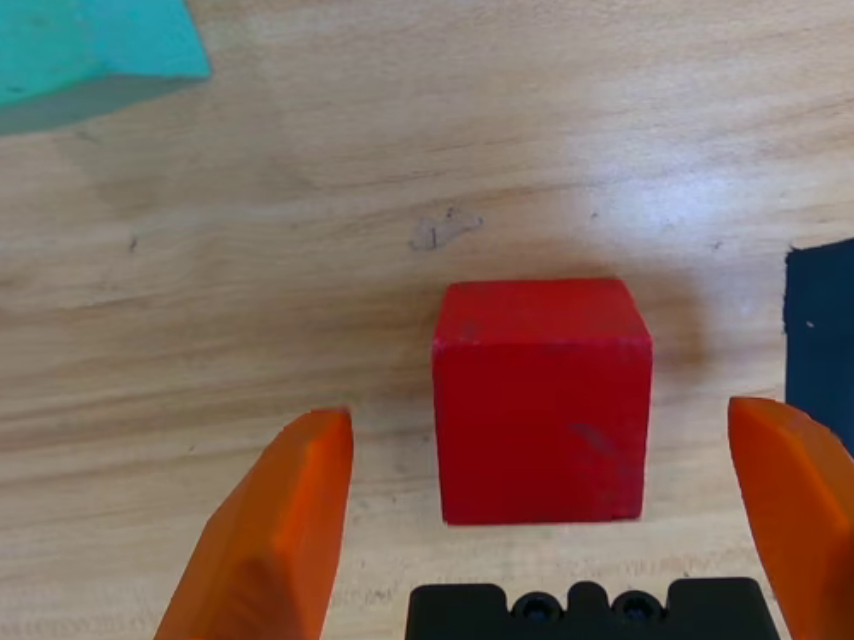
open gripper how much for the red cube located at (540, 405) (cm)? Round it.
Approximately 4 centimetres
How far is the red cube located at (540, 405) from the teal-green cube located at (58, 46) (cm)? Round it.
Approximately 9 centimetres
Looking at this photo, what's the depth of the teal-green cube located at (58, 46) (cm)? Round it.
Approximately 10 centimetres
